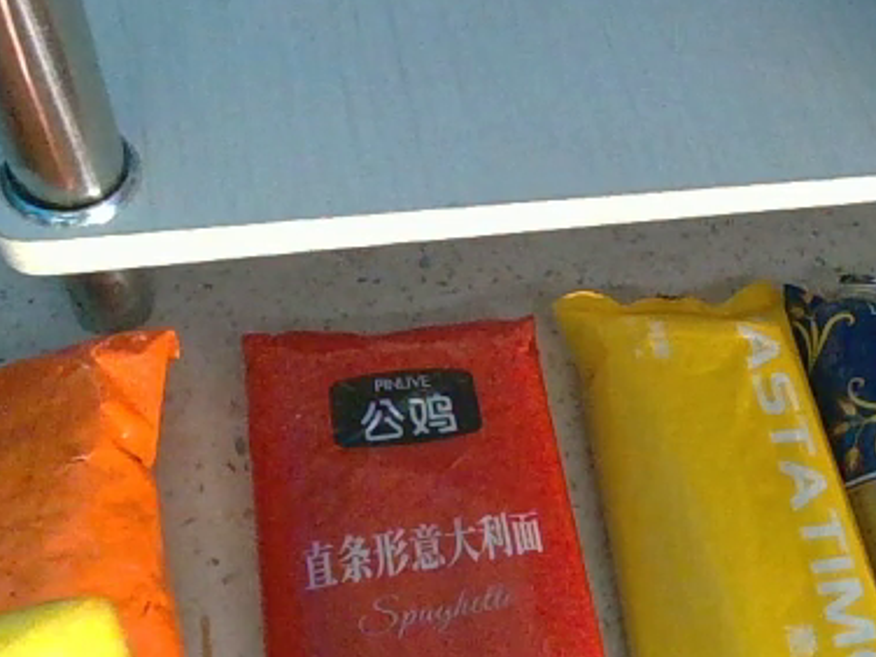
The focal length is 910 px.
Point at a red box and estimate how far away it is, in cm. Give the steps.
Position in the image: (432, 625)
Edge pixels: (265, 621), (590, 597)
Span in pixels = sqrt((590 - 265)**2 + (621 - 597)**2) = 326 px
True span ~ 8.3 cm
Distance = focal length * true span / span in pixels = 910 * 8.3 / 326 = 23.2 cm
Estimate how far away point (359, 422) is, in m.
0.243
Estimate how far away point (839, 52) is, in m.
0.297
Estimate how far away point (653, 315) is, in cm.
28.4
